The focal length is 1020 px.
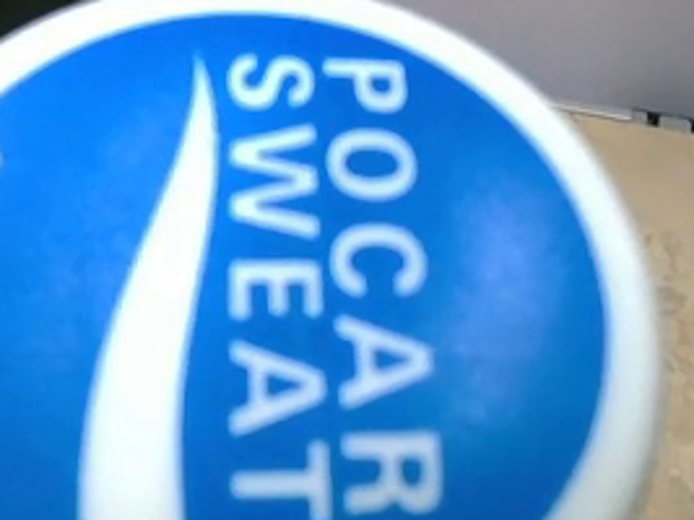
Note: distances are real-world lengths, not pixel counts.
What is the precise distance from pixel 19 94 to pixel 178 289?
10 mm

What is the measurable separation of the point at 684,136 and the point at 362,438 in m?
0.678

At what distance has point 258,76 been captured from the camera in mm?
38

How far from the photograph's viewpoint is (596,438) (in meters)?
0.032

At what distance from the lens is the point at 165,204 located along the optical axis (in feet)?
0.113

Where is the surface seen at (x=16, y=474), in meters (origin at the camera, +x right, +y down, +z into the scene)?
(-0.010, 0.006, 0.030)

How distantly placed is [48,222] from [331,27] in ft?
0.043

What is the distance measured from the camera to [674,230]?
1.987 ft

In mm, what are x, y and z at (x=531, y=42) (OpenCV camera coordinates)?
(125, -145, 702)

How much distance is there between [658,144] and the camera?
26.02 inches

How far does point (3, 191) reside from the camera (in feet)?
0.113

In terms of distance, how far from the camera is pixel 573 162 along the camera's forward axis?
3.8 cm

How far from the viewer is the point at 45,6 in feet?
0.303

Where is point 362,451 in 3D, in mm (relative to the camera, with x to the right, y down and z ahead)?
(0, 6, 31)

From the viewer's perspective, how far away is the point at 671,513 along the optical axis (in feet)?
1.546
